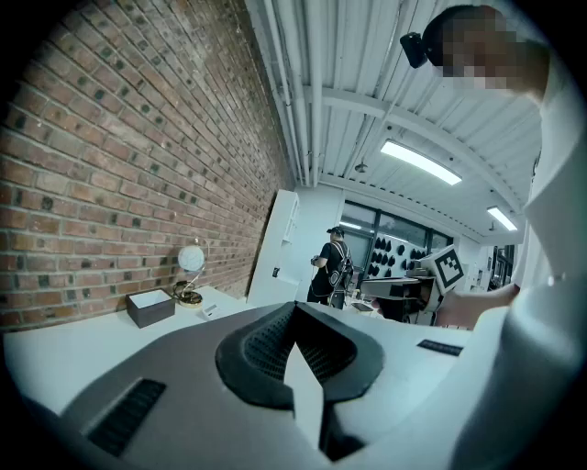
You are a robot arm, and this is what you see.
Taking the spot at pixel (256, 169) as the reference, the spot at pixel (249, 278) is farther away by 0.61 meters.
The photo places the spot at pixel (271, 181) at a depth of 1.70 meters.
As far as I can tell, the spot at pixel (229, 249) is 1.18 meters from the camera.
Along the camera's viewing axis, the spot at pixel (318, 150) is 1.70 meters out.
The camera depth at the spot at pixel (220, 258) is 1.07 meters.
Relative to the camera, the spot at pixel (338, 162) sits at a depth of 2.41 meters.
